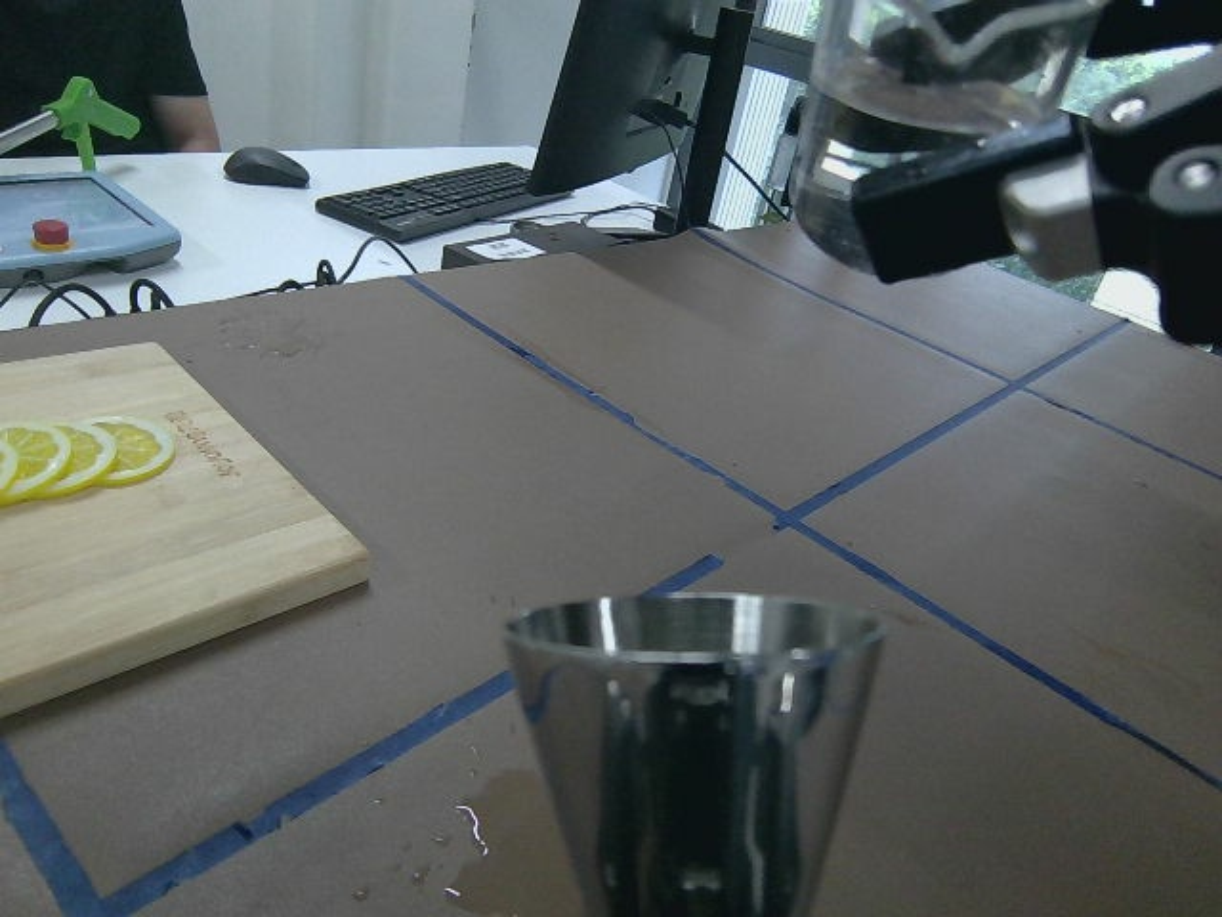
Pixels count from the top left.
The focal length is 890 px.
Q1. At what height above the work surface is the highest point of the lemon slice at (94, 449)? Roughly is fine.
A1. Its top is 1 inch up.

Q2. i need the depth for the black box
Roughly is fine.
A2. 40 inches.

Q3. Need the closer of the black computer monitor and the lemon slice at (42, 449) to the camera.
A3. The lemon slice is nearer the lens.

